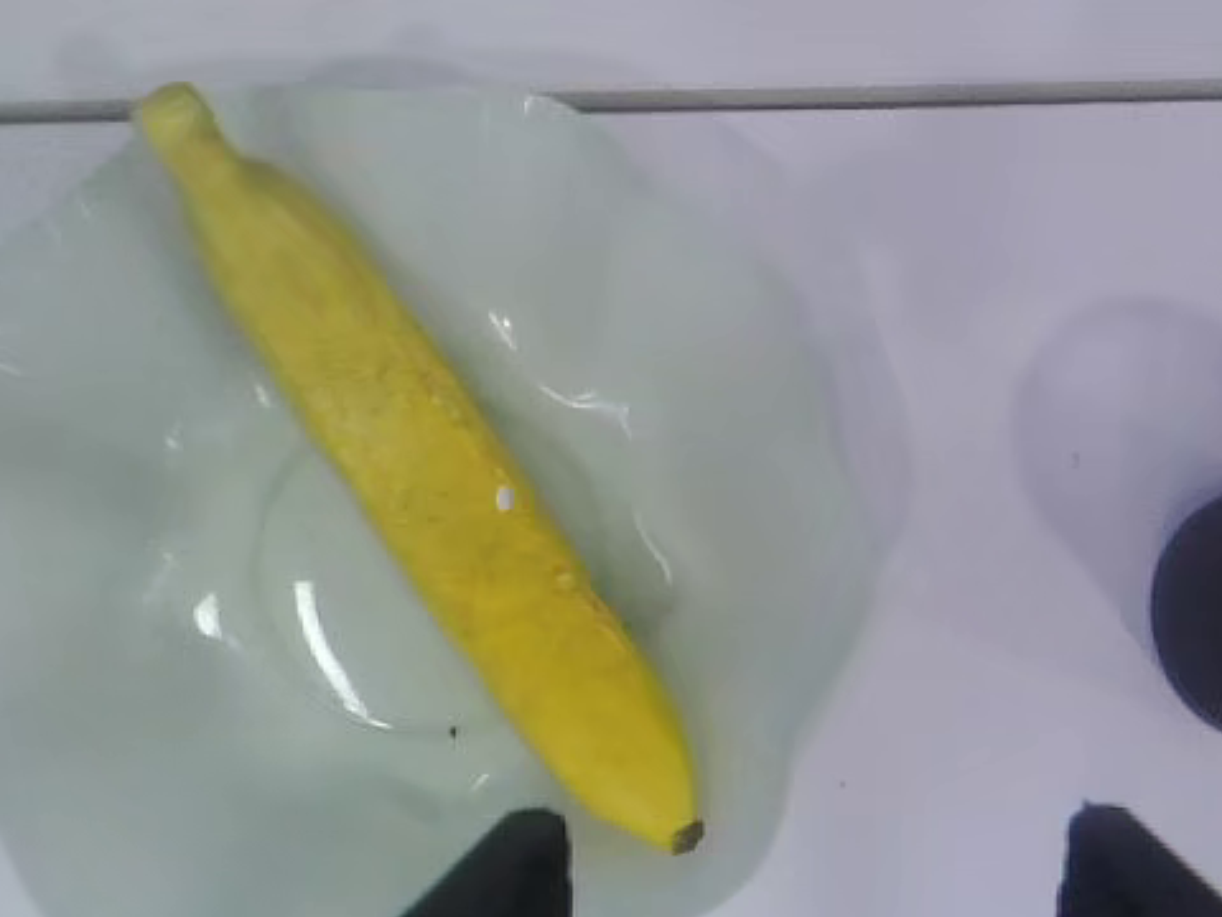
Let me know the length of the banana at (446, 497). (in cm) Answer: 21.5cm.
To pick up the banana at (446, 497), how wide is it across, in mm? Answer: 37mm.
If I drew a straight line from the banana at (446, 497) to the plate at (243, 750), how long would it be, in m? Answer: 0.089m.
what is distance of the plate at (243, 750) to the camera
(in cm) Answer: 32.8cm.
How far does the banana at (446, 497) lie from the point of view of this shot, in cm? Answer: 31.0cm.
